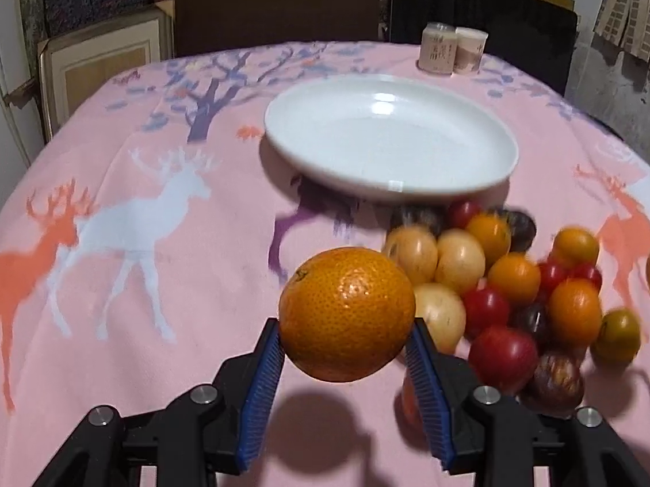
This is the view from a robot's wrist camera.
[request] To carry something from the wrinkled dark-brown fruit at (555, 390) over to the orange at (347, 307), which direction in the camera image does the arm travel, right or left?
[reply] Left
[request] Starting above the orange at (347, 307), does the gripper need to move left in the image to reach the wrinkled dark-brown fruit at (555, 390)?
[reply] No
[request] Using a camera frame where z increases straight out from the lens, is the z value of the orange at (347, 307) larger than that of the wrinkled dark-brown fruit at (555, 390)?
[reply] No
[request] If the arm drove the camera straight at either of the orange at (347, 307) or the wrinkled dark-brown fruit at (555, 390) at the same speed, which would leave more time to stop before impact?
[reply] The wrinkled dark-brown fruit
